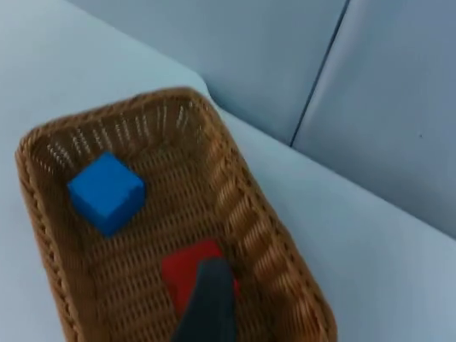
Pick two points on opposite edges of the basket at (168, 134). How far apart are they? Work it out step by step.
Real size: about 19.6 cm
Edges: (47, 274), (271, 207)
Size in pixels = sqrt((271 - 47)^2 + (274 - 207)^2) = 234 px
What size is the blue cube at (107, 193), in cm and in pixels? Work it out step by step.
Real size: about 6.5 cm
Edges: (84, 170), (131, 217)
Size in pixels = sqrt((131 - 84)^2 + (217 - 170)^2) = 66 px
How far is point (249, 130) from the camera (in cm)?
58.3
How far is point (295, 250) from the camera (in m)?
0.437
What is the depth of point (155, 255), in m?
0.488
